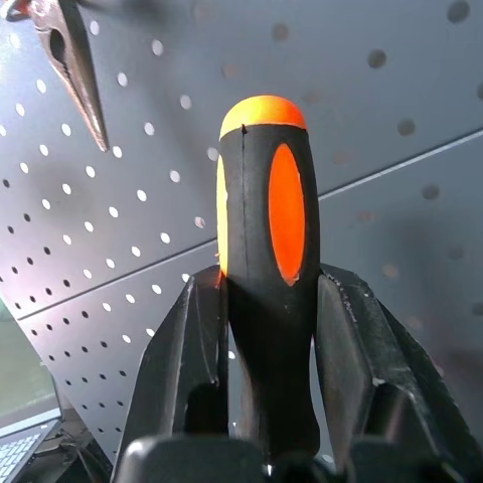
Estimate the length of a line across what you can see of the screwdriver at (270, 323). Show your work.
Actual span ~ 8.3 cm
Endpoints: (265, 95), (273, 459)
Apparent span = sqrt((273 - 265)**2 + (459 - 95)**2) = 364 px
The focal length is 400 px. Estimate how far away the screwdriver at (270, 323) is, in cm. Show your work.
Distance = focal length * actual span / apparent span = 400 * 8.3 / 364 = 9.1 cm
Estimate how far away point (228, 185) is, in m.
0.09
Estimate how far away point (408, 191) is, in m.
0.17
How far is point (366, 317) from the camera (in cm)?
7.4
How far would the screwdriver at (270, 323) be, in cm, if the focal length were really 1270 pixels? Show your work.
Distance = focal length * actual span / apparent span = 1270 * 8.3 / 364 = 29.0 cm
